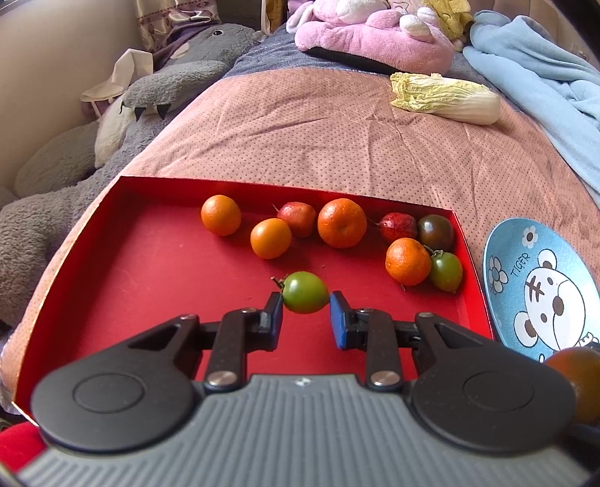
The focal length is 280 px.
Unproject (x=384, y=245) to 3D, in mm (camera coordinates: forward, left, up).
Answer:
(241, -71, -14)

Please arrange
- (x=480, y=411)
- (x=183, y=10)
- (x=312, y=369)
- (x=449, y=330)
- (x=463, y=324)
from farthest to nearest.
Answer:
1. (x=183, y=10)
2. (x=463, y=324)
3. (x=312, y=369)
4. (x=449, y=330)
5. (x=480, y=411)

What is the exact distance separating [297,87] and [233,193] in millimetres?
272

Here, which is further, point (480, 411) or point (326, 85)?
point (326, 85)

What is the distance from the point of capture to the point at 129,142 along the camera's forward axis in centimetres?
65.0

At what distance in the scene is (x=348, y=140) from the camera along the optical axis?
1.127 ft

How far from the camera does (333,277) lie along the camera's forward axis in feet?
0.719

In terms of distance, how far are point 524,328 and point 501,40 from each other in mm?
919

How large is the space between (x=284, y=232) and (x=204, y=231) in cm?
7.7

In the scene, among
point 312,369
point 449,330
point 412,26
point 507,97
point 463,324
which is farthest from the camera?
point 507,97

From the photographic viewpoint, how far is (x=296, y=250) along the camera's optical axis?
0.233 m

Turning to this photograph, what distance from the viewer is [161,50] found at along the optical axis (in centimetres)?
93.5

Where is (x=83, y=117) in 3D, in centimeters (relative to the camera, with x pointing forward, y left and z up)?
(84.0, 94.8, 48.8)

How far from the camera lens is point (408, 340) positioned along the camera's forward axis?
0.091m

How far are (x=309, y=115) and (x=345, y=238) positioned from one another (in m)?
0.228

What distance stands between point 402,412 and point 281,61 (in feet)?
2.065

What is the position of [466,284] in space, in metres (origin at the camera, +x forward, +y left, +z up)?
(0.202, -0.136, -0.045)

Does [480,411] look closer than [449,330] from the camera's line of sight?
Yes

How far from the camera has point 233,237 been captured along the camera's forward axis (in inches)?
9.29

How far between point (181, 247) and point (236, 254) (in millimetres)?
51

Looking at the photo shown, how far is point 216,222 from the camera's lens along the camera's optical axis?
0.721 ft

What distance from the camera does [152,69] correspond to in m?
0.878
